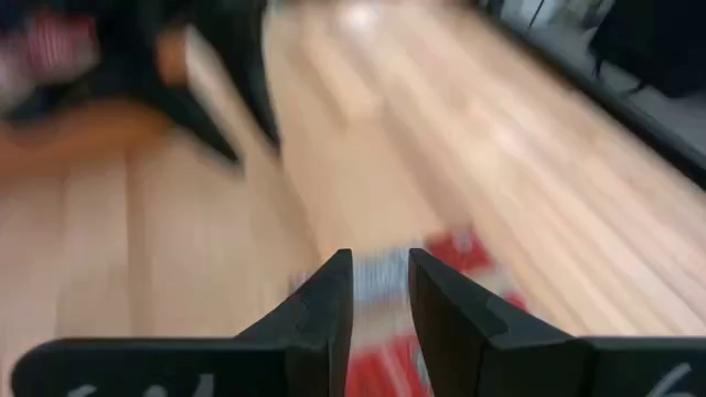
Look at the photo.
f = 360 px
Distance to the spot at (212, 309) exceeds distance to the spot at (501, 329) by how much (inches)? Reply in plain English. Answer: I'd say 7.5 in.
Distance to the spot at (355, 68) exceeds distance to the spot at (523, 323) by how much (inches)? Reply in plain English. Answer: I'd say 15.6 in.
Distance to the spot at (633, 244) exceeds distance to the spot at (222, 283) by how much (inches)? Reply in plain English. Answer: I'd say 1.9 in.
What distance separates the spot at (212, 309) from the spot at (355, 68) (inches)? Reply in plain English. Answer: My estimate is 13.3 in.
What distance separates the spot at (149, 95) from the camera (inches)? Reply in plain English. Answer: Approximately 7.0 in.
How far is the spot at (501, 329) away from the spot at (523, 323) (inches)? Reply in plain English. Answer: 0.2 in or so.
